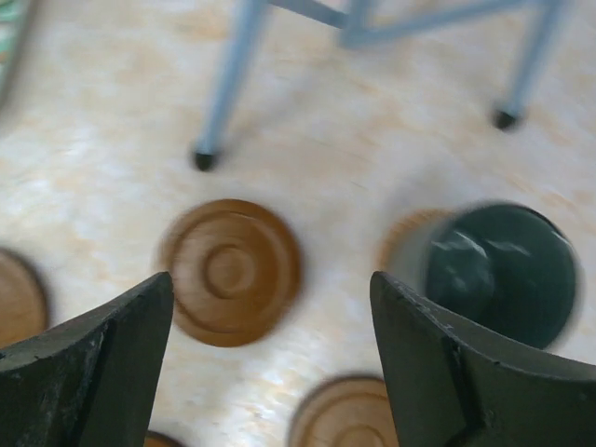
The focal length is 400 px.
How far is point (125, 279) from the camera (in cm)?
30.4
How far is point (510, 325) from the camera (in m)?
0.255
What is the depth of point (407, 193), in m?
0.318
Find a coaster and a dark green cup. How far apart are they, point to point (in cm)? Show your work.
Coaster: at (231, 255), depth ≈ 30.2 cm
Dark green cup: at (486, 260), depth ≈ 29.9 cm
Difference across the image ≈ 19.0 cm
Depth difference = 30.2 - 29.9 = 0.3 cm
Total distance = sqrt(difference across the image^2 + depth difference^2) = sqrt(19.0^2 + 0.3^2) = 19.0 cm
